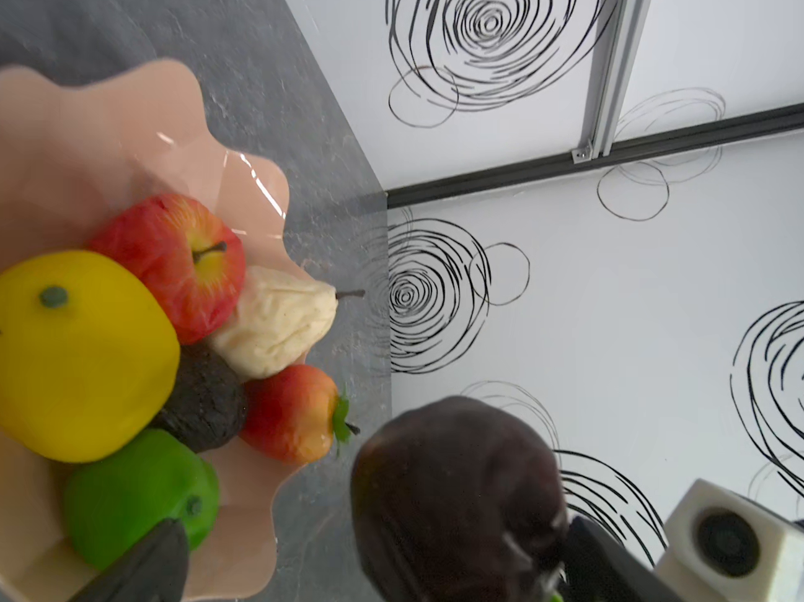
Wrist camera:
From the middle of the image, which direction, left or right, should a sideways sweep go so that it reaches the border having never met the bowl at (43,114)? Right
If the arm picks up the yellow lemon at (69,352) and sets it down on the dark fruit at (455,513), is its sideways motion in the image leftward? No
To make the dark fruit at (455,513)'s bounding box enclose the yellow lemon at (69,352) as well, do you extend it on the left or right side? Left
